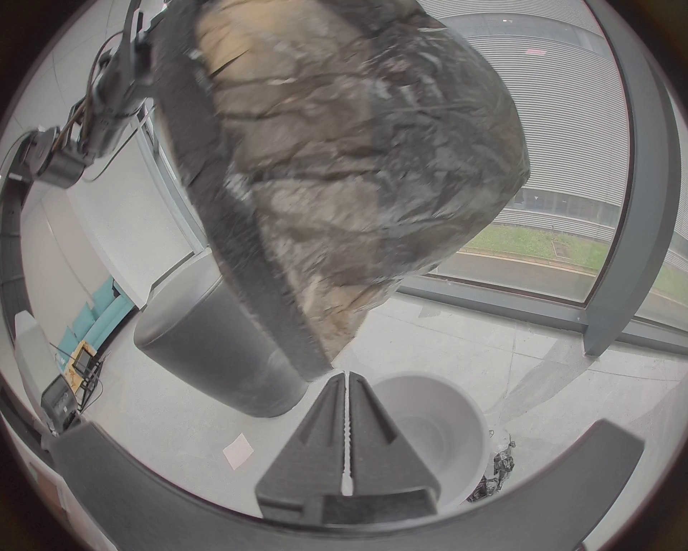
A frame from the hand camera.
Less than 100 centimeters between the lens and pixel (292, 418)?
Answer:
yes
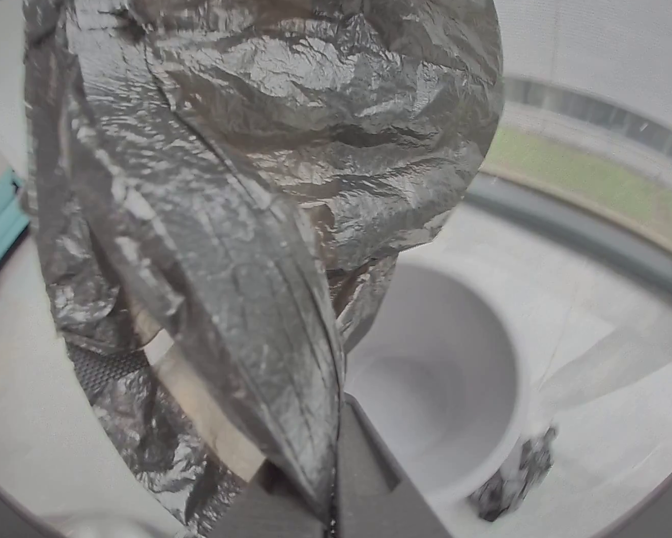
Less than 20 centimeters between the lens and pixel (550, 192)?
Answer:
no
